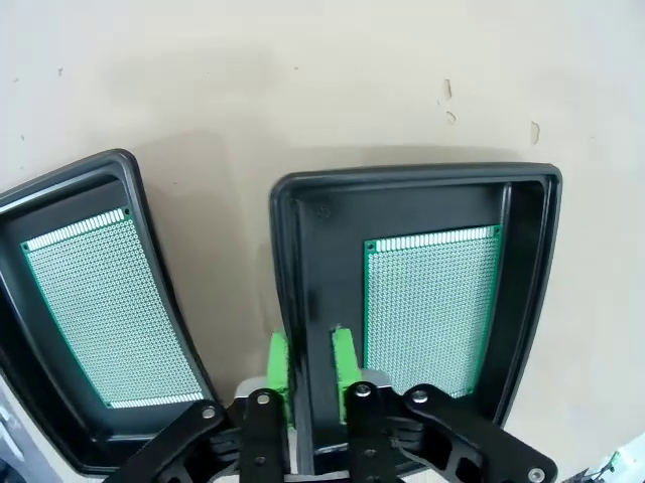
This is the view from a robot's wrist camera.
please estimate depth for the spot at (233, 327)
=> 0.180 metres
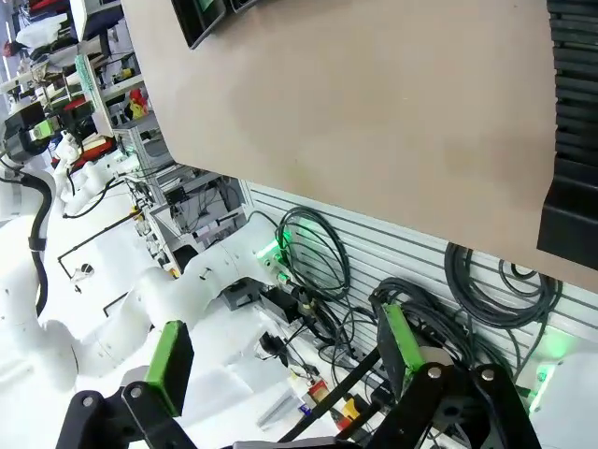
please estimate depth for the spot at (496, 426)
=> 0.071 metres
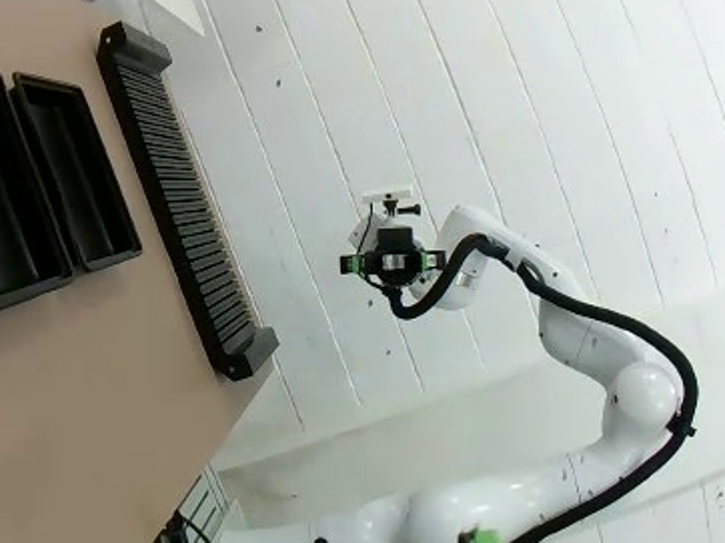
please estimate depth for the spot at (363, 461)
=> 2.089 metres
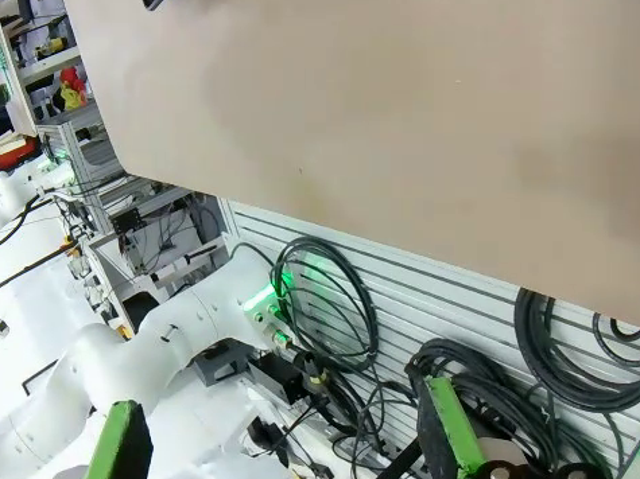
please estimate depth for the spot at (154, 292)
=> 2.737 metres
